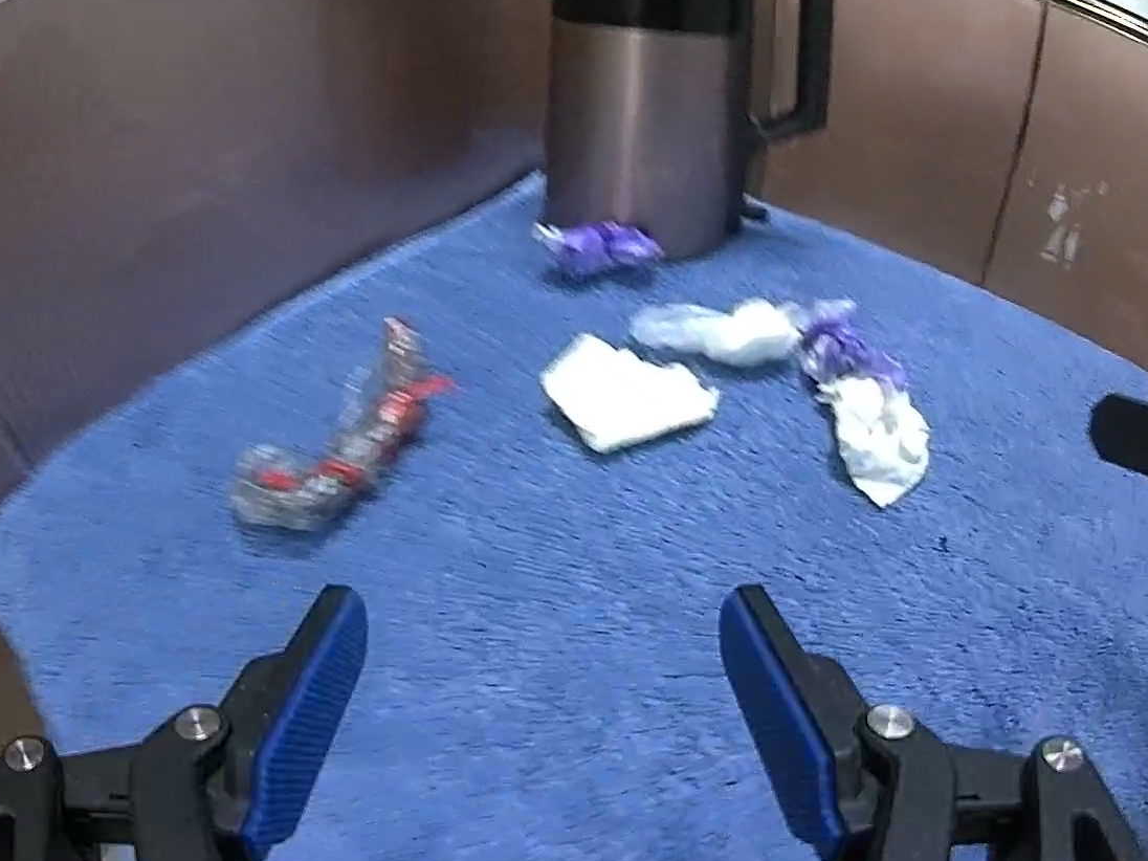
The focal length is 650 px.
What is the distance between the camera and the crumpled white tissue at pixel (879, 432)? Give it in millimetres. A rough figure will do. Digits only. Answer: 273
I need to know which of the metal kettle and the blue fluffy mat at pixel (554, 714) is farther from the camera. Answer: metal kettle
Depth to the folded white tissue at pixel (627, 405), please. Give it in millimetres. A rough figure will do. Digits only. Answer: 301
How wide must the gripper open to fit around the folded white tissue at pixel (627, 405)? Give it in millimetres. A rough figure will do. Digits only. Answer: 78
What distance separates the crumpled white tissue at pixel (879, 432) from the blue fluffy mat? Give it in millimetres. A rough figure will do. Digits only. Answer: 193
